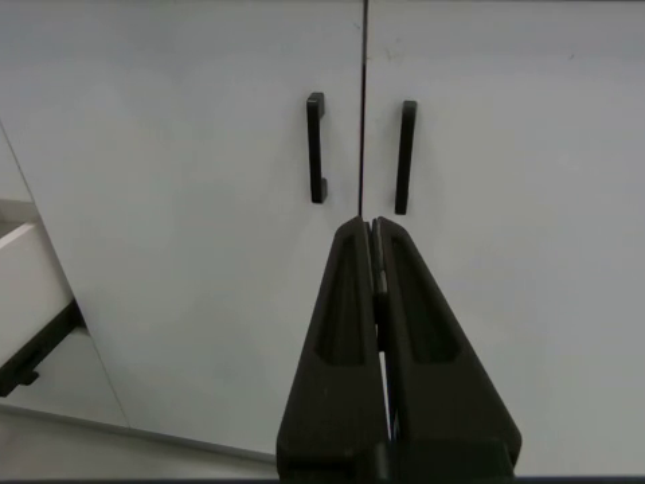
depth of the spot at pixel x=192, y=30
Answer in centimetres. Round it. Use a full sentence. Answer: The distance between the lens and the spot at pixel x=192, y=30 is 38 cm.
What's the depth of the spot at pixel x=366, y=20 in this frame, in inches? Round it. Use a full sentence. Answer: From the viewpoint of this photo, the spot at pixel x=366, y=20 is 14 in away.
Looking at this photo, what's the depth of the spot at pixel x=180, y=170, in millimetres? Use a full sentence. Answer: The camera sees the spot at pixel x=180, y=170 at a depth of 464 mm.
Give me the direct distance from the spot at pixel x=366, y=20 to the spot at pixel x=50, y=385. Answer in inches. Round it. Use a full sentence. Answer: The straight-line distance between the spot at pixel x=366, y=20 and the spot at pixel x=50, y=385 is 30 in.
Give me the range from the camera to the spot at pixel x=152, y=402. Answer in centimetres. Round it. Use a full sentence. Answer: Seen from the camera, the spot at pixel x=152, y=402 lies at a depth of 71 cm.
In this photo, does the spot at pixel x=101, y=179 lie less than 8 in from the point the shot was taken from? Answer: nope
